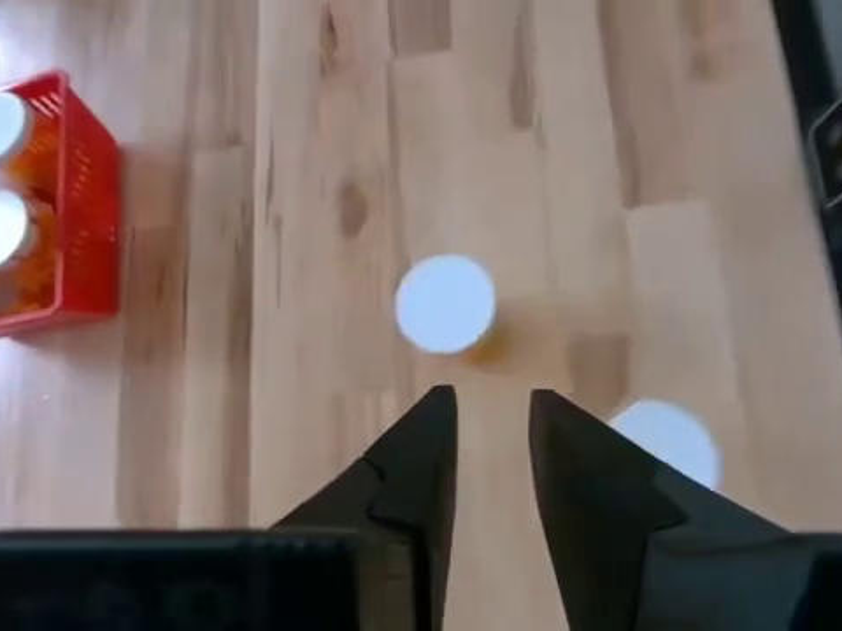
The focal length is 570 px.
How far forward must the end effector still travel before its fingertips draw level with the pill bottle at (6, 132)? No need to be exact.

23 centimeters from the fingertips.

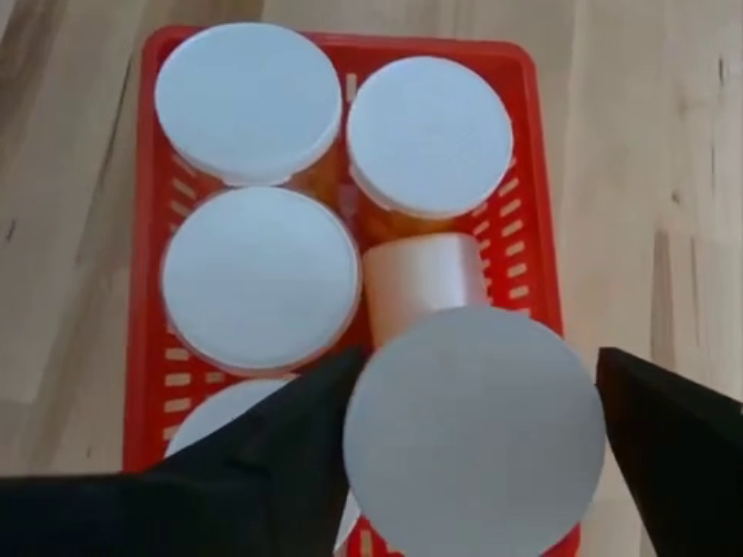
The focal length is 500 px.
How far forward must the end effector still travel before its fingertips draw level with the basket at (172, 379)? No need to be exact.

2 centimeters from the fingertips.

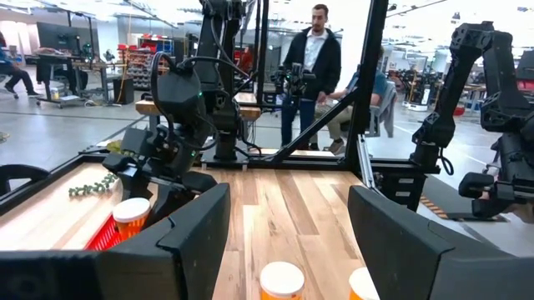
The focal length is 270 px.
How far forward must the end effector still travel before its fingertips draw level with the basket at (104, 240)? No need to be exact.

18 centimeters from the fingertips.

